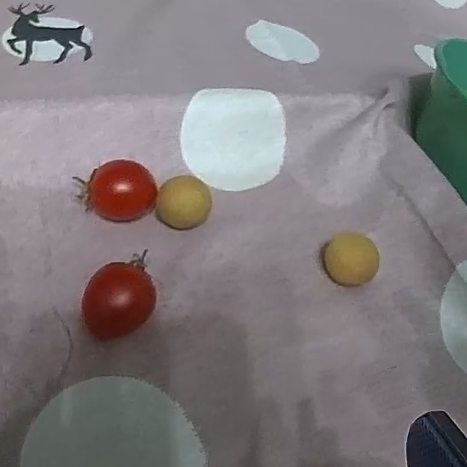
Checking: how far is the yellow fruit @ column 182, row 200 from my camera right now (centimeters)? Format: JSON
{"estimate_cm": 23.4}
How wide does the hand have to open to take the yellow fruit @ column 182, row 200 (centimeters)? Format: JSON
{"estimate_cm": 2.6}
